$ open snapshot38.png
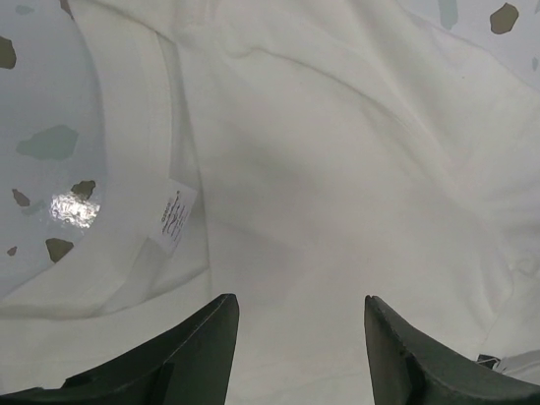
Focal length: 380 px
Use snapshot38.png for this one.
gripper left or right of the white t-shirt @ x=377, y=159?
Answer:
left
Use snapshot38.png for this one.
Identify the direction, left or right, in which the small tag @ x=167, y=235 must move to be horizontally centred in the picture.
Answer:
right
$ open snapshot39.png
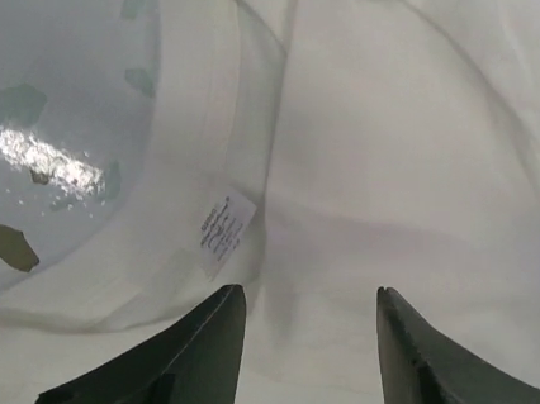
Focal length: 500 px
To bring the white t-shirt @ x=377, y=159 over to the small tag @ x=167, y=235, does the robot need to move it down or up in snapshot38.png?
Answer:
down
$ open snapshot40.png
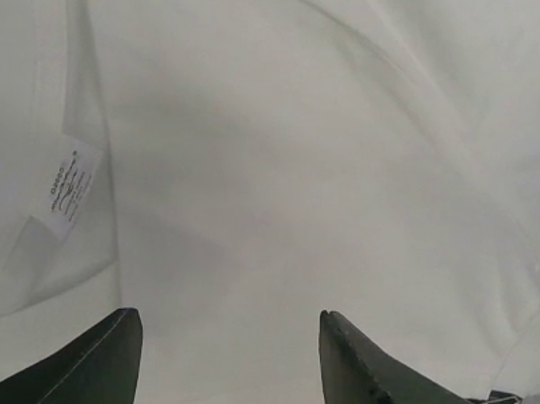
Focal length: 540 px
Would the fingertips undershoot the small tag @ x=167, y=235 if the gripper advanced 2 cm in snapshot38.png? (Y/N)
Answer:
Y
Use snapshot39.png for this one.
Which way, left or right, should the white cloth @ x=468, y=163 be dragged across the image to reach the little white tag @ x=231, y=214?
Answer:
left
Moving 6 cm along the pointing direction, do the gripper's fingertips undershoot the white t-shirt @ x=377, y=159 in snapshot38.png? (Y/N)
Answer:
Y
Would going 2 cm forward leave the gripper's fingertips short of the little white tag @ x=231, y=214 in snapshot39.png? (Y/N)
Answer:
Y
